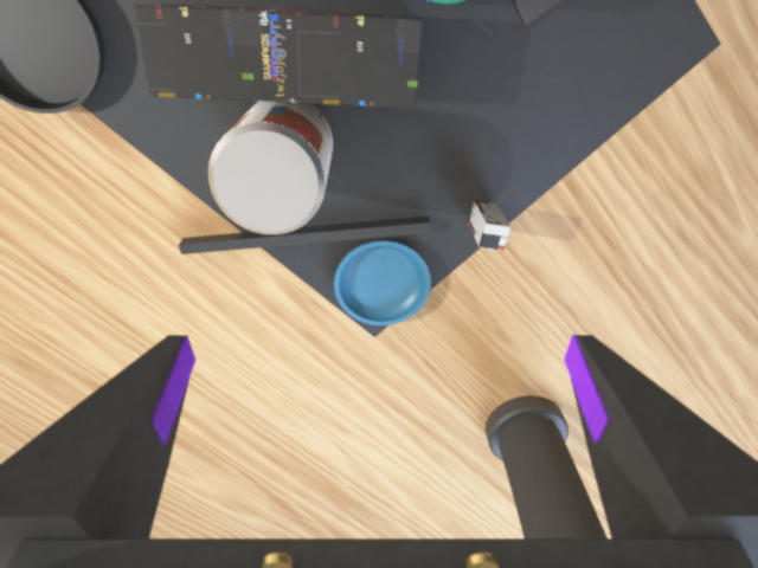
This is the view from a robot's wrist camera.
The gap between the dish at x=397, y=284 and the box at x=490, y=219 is 5.0 centimetres.
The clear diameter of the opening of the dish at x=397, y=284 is 8.1 centimetres.
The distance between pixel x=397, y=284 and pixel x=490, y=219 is 11.6 centimetres.
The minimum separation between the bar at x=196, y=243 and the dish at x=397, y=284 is 0.4 centimetres.
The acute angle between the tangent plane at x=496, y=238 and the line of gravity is 90°.
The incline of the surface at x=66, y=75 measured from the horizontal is 0°.
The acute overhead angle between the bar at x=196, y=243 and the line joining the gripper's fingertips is 5°.
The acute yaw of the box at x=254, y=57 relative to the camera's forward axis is 84°.
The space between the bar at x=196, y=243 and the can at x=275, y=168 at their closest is 4.0 centimetres.
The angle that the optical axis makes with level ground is 61°.
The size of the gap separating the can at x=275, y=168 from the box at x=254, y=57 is 0.4 centimetres.
